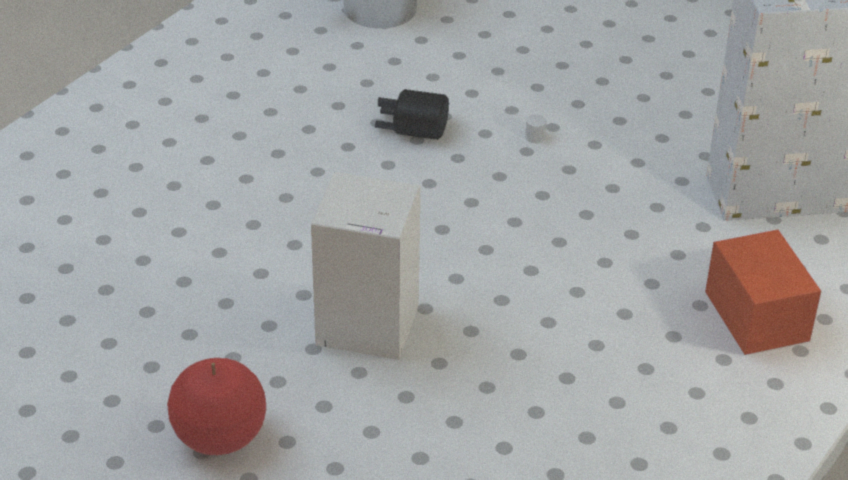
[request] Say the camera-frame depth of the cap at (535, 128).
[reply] From the viewpoint of this photo, the cap at (535, 128) is 1.54 meters away.
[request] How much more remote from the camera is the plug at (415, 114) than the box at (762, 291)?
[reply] Along the optical axis, the plug at (415, 114) lies beyond the box at (762, 291) by 0.21 meters.
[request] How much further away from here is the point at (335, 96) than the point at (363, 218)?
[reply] The point at (335, 96) is farther from the camera than the point at (363, 218) by 0.33 meters.
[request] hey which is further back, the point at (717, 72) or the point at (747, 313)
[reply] As for the point at (717, 72) and the point at (747, 313), the farther away is the point at (717, 72).
